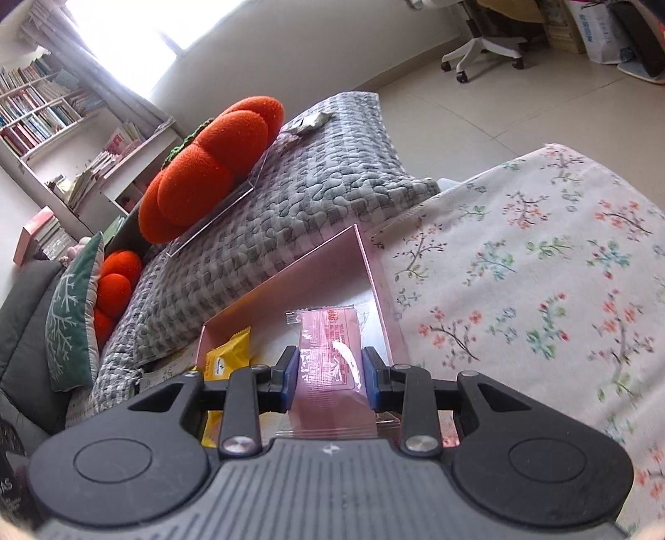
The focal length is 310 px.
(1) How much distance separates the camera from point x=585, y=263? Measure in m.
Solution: About 0.184 metres
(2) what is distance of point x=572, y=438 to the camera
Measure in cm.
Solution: About 4.7 centimetres
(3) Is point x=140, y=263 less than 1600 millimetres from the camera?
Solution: Yes
